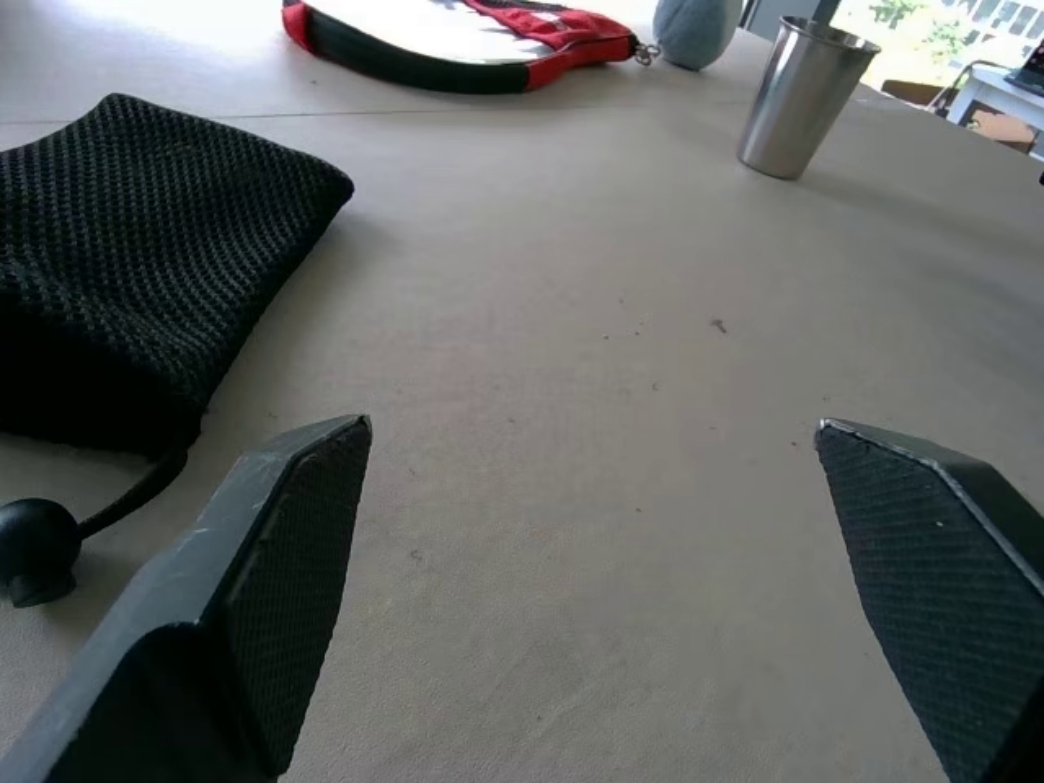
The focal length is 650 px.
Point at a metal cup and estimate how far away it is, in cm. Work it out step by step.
Location: (818, 64)
Edges: (760, 87), (839, 113)
Span in the image = sqrt((839 - 760)^2 + (113 - 87)^2) = 83 px
True span ≈ 4.8 cm
Depth = focal length * true span / span in the image = 650 * 4.8 / 83 = 37.6 cm
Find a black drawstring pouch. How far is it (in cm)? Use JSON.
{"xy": [157, 224], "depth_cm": 18.7}
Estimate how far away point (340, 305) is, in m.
0.202
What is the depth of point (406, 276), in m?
0.222
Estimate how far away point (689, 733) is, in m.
0.125
